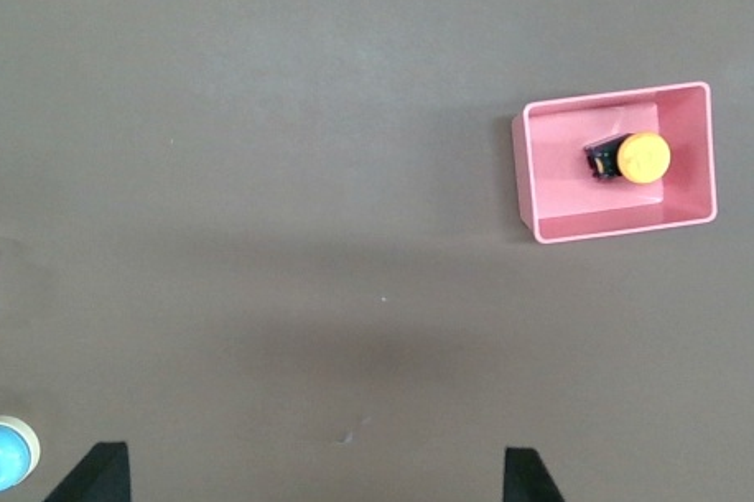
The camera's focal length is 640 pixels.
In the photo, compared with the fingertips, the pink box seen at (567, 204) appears higher.
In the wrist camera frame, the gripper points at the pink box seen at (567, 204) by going up.
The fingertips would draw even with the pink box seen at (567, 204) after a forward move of 401 millimetres.
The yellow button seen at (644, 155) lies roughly 399 millimetres from the fingertips.
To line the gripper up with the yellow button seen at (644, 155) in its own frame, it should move 223 millimetres to the right and 80 millimetres up.
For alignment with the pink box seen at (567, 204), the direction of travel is right.
